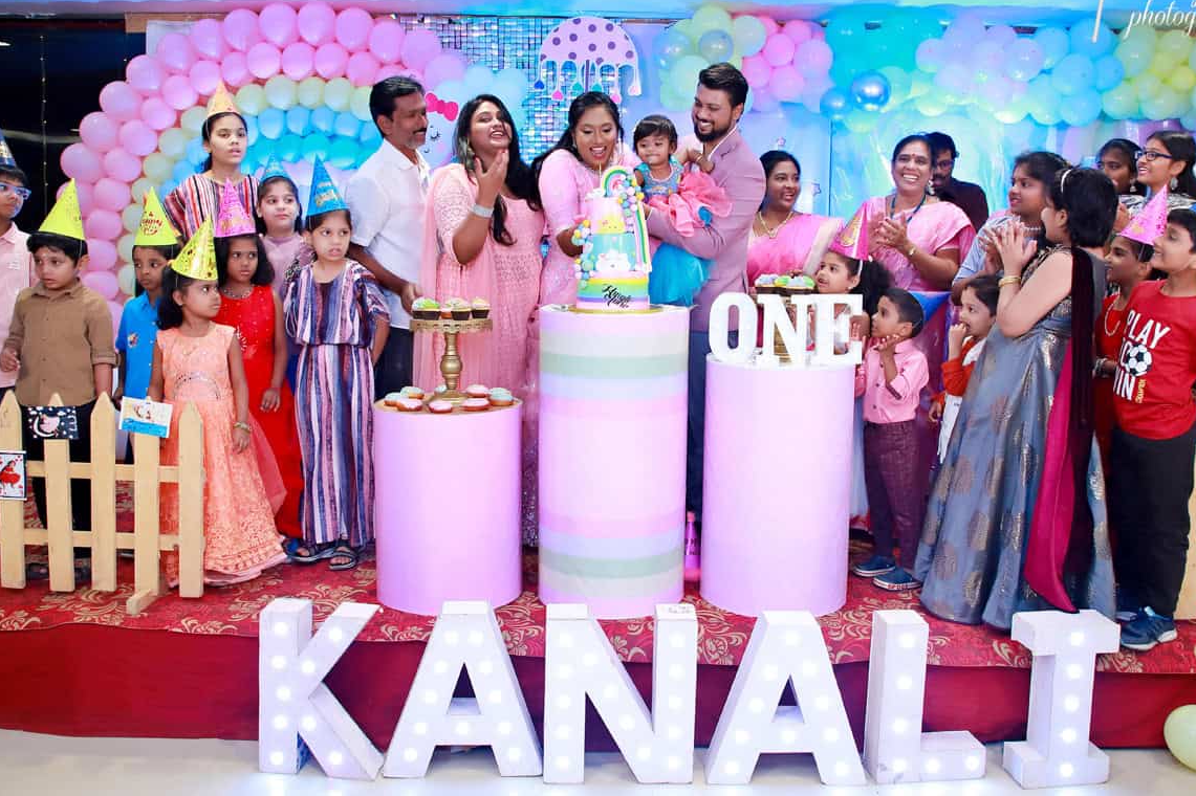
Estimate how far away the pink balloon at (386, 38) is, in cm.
591.8
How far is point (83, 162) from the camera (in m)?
5.939
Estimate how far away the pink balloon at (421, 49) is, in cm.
596.1
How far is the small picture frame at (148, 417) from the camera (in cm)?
307.6
